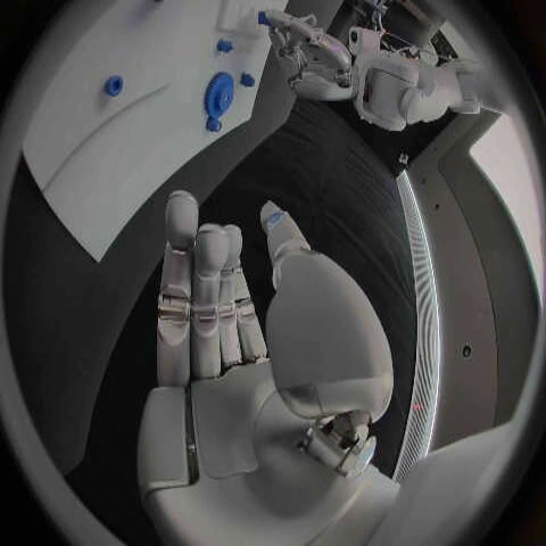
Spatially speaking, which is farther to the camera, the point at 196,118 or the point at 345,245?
the point at 345,245

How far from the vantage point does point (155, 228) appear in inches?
8.71

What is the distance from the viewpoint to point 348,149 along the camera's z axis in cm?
157.3

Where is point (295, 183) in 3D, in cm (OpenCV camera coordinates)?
(18.2, -48.0, 95.4)

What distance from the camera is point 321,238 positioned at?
88.3 centimetres

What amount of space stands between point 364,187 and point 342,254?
966 mm

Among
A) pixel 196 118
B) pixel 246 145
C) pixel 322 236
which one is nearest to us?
pixel 196 118

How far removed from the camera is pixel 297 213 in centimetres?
87.5

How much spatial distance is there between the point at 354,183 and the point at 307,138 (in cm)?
58.4

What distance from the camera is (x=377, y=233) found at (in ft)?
3.830

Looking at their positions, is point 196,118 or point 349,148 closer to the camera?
point 196,118

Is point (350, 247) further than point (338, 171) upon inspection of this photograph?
No

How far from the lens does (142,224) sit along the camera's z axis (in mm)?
186

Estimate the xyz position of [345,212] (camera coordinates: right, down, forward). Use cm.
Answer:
(59.5, -37.7, 106.3)

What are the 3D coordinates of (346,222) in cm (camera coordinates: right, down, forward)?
(57.8, -30.1, 102.6)

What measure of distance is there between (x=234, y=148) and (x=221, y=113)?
0.177 m

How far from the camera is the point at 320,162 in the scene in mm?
1172

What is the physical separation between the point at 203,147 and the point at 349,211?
1182mm

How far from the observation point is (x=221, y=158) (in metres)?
0.315

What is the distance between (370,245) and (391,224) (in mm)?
713

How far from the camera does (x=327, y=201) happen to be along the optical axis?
101.5 centimetres

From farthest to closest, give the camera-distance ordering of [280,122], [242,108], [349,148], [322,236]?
[349,148] → [322,236] → [280,122] → [242,108]

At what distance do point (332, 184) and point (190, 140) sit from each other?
47.92 inches
